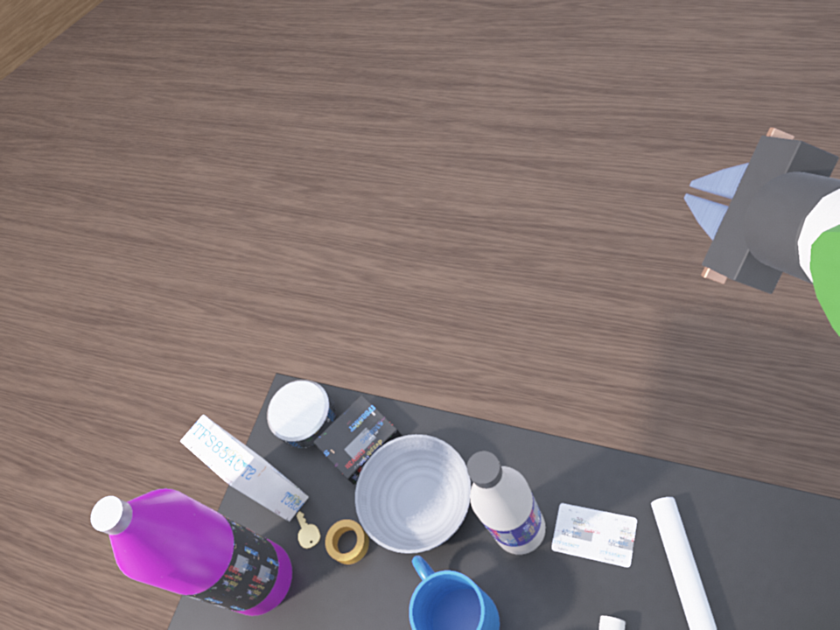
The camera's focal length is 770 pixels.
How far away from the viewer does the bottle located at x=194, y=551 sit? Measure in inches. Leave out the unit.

28.8

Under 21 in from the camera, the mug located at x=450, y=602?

no

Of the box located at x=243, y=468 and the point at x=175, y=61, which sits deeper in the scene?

point at x=175, y=61

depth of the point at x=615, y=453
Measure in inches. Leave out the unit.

35.4

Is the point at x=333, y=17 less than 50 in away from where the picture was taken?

no

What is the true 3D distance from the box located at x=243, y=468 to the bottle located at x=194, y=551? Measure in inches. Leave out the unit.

4.7

